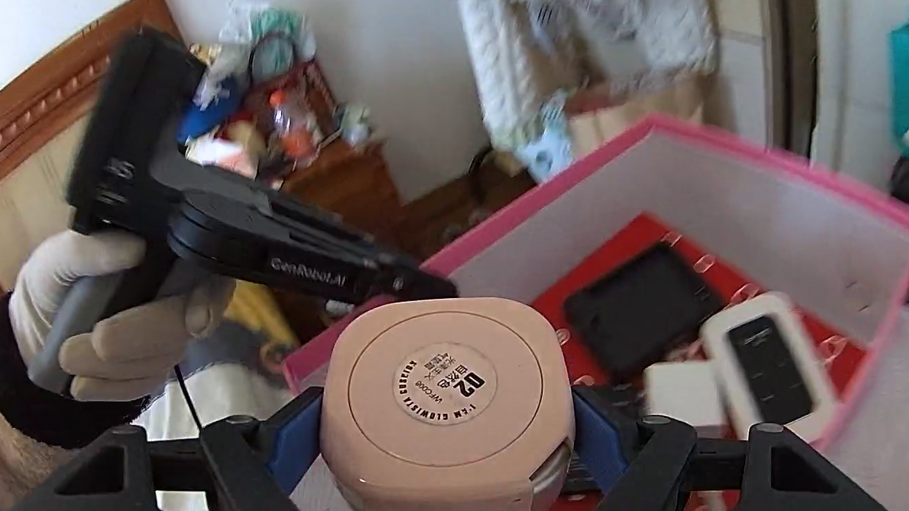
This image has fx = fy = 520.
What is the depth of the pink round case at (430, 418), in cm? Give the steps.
True span ≈ 5.6 cm
Endpoints: (321, 425), (573, 410)
Apparent span = √((573 - 321)² + (425 - 410)²) = 252 px
Distance = focal length · true span / apparent span = 520 · 5.6 / 252 = 11.6 cm
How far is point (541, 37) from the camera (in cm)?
135.8
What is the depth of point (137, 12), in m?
1.007
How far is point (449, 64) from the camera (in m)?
1.457
